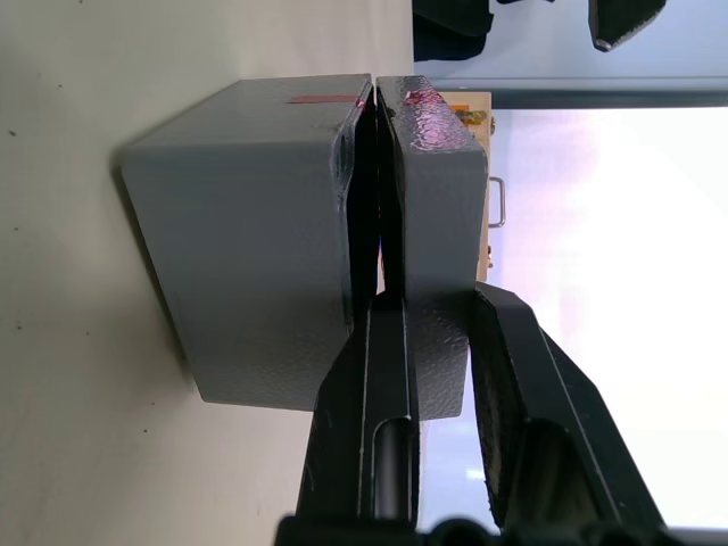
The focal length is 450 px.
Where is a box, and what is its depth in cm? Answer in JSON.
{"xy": [250, 228], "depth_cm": 8.5}
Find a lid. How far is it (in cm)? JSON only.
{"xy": [427, 182], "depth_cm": 7.9}
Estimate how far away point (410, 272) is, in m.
0.089
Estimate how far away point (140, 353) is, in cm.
9.6
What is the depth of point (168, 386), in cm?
10.8
